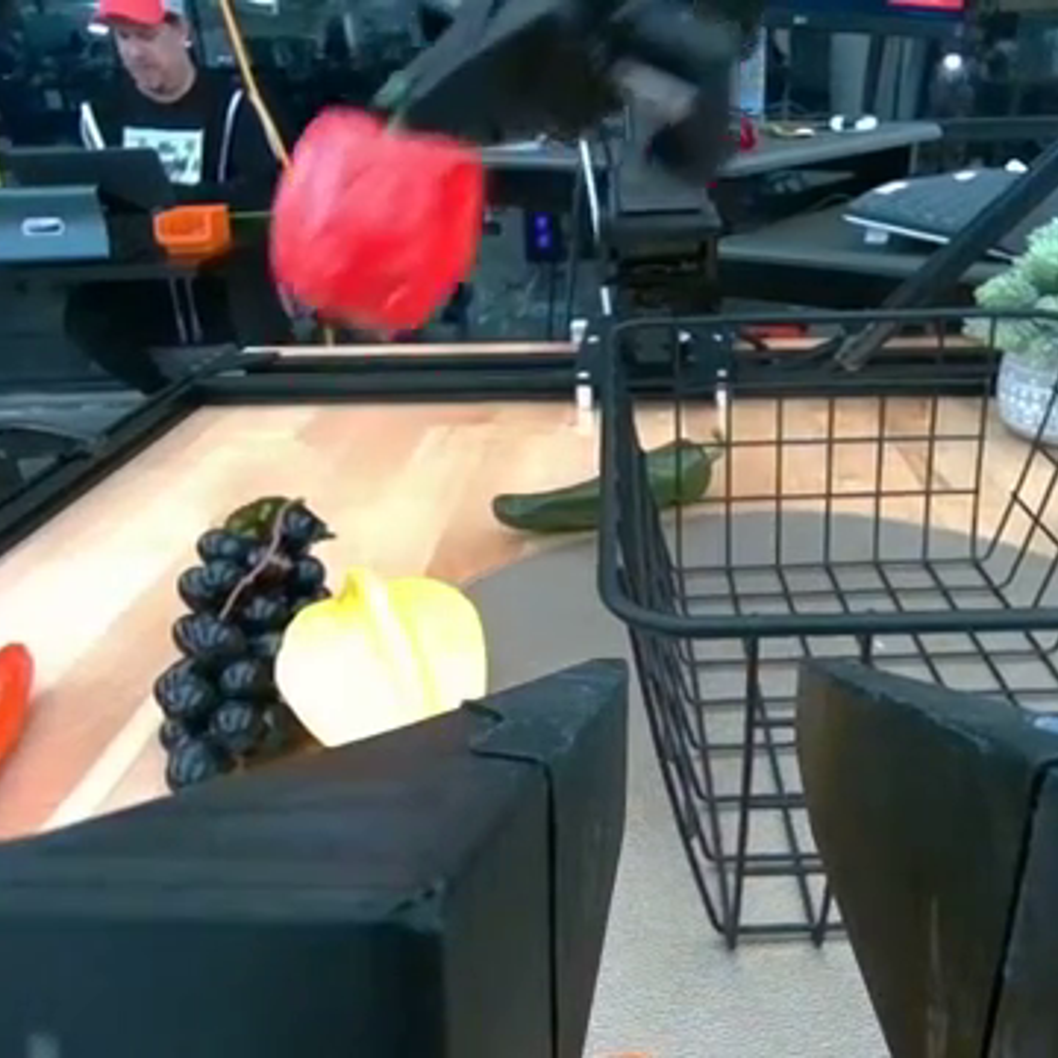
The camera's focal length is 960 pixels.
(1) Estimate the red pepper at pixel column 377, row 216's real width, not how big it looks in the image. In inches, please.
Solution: About 3.1 inches
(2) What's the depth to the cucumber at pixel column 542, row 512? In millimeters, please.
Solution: About 527 millimeters
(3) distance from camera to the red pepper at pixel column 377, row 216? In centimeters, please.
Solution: About 36.5 centimeters
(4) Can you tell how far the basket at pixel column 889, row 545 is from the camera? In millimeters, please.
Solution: About 532 millimeters
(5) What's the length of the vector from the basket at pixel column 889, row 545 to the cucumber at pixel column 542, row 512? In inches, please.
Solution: About 7.6 inches
